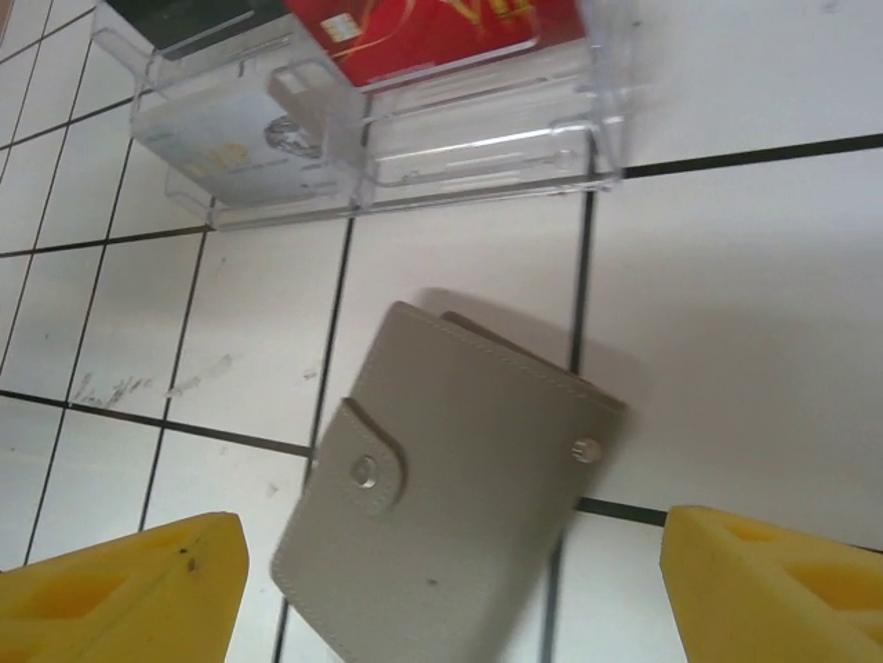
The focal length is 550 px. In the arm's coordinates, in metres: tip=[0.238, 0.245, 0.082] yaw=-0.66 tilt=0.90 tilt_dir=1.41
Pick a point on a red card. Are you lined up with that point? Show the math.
Red card: pixel (455, 35)
Where the gripper would land if it went straight down: (586, 523)
Error right in the image ≈ -0.013 m
Error up in the image ≈ 0.141 m
Image right, in the arm's axes = (cos(yaw), sin(yaw)) = (cos(-0.66), sin(-0.66)) = (0.790, -0.613)
Image up, in the arm's axes = (-sin(yaw), cos(yaw)) = (0.613, 0.790)
Move = error right × image right + error up × image up = -0.013 × (0.790, -0.613) + 0.141 × (0.613, 0.790) = (0.076, 0.119) m
New position = tip + move = (0.238, 0.245) + (0.076, 0.119) = (0.314, 0.364) m
Length of the move = √(0.076² + 0.119²) = 0.141 m
Lined up (within 0.02 m)? 0.141 ≥ 0.02, so no
